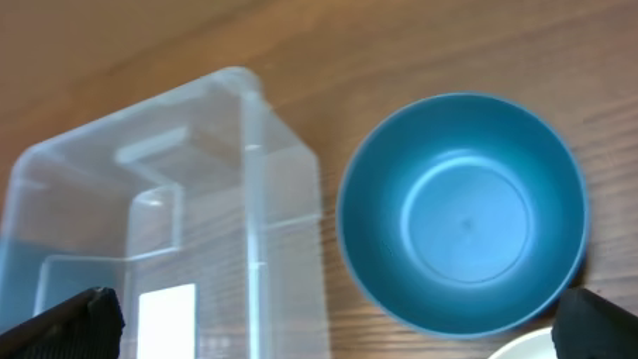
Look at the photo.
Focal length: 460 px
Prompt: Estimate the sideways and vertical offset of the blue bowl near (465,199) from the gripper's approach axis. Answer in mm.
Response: right by 106 mm / down by 119 mm

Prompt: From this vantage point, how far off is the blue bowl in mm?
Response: 367 mm

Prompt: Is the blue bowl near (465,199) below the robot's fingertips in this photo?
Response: no

